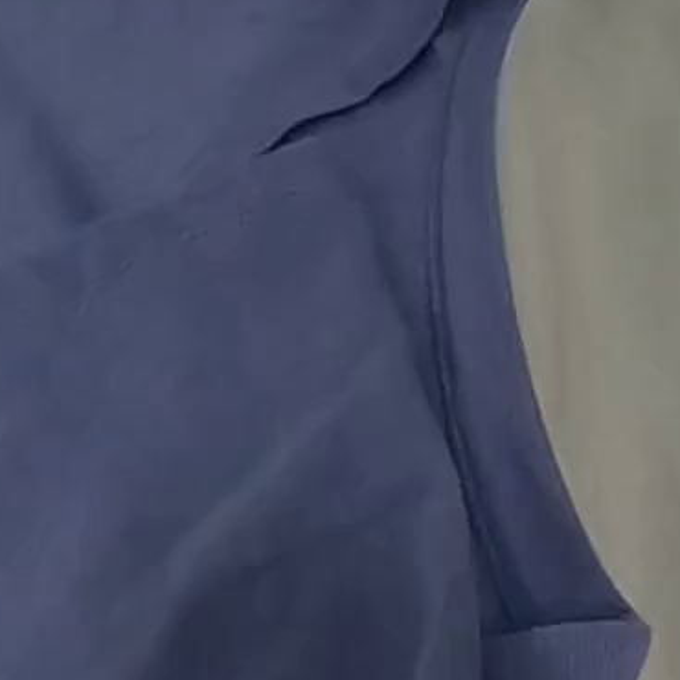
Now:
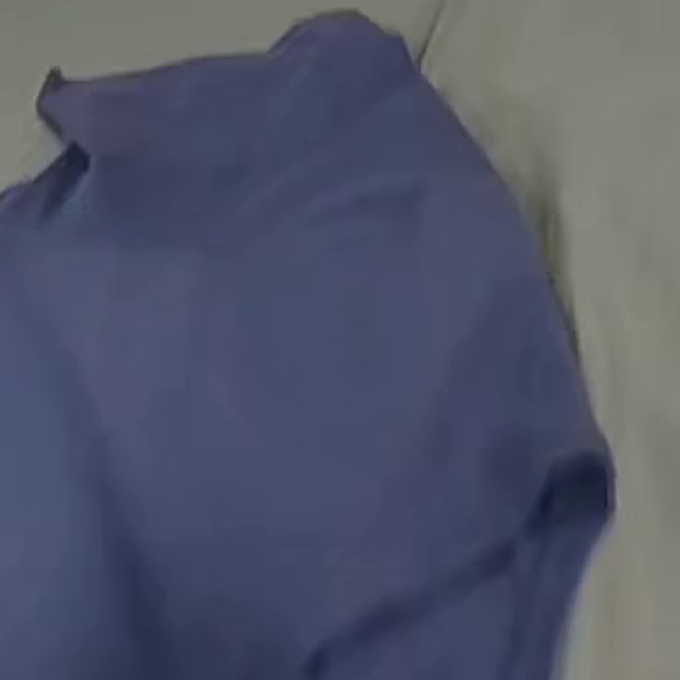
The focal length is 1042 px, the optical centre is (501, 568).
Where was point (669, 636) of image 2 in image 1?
[613, 97]
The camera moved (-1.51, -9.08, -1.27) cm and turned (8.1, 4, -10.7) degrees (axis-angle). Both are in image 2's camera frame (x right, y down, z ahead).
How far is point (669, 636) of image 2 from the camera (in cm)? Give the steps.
Same point in image 1: (613, 97)
Lens distortion: too large to triangulate
Depth: about 26.0 cm
